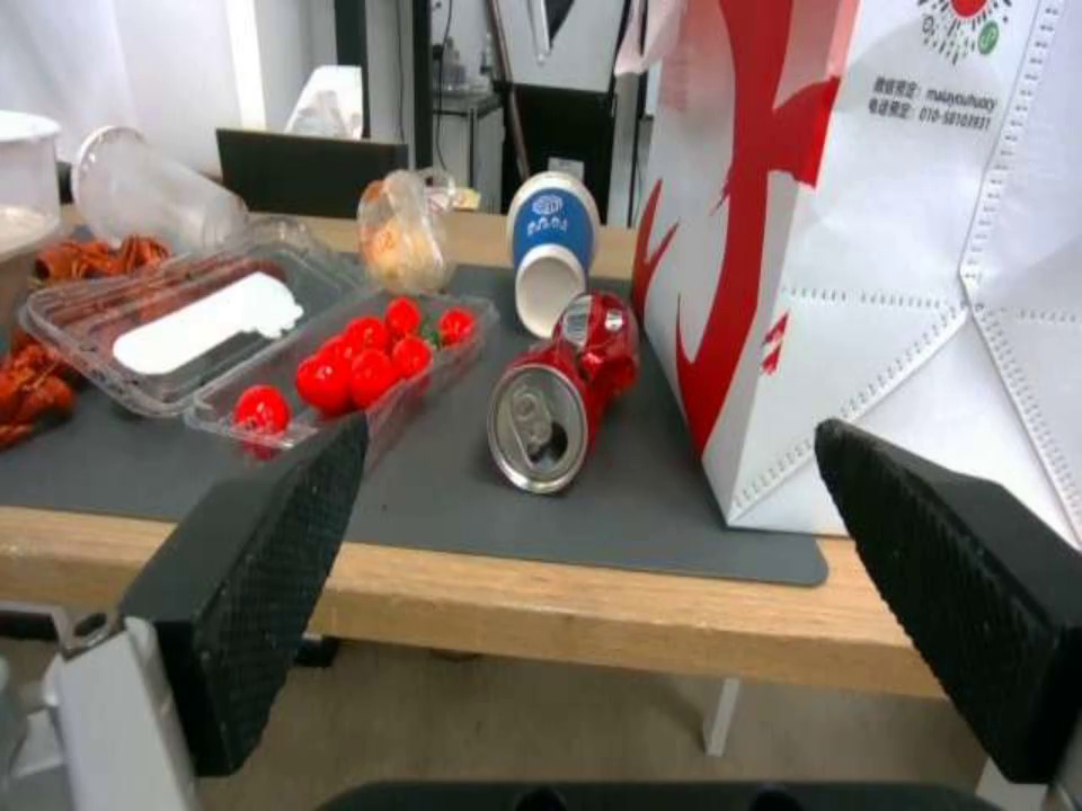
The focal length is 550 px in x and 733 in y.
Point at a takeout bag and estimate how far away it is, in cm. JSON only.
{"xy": [892, 226], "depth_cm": 23.0}
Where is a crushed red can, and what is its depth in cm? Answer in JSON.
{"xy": [560, 388], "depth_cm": 28.1}
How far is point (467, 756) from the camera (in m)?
1.024
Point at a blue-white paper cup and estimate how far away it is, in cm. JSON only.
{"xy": [550, 254], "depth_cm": 44.2}
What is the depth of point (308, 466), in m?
0.098
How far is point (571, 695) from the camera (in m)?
1.148
